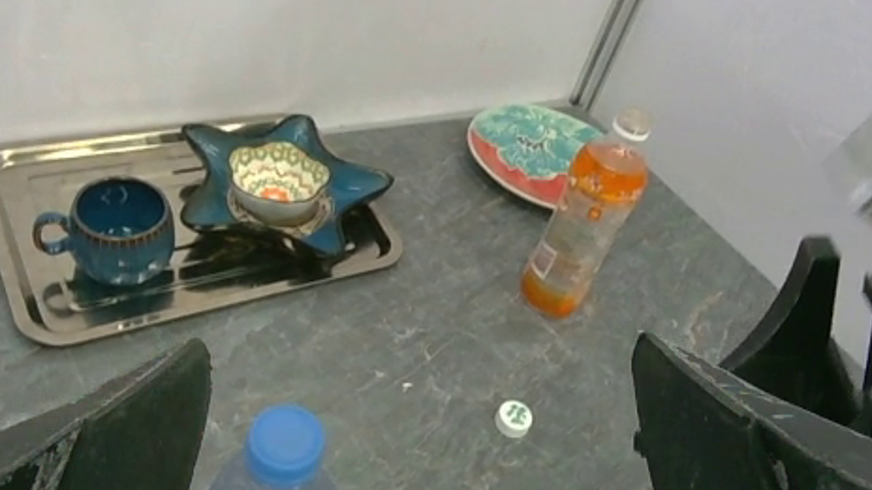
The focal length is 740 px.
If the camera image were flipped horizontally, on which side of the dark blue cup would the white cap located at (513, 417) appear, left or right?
left
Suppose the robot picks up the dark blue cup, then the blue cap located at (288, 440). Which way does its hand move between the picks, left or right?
right
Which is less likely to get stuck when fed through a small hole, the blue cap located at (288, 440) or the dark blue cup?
the blue cap
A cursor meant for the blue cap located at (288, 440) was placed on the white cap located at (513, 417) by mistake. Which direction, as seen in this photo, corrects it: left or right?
left
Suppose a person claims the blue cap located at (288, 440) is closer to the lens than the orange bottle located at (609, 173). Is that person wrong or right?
right
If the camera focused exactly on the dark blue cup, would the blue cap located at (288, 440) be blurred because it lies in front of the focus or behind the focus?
in front of the focus
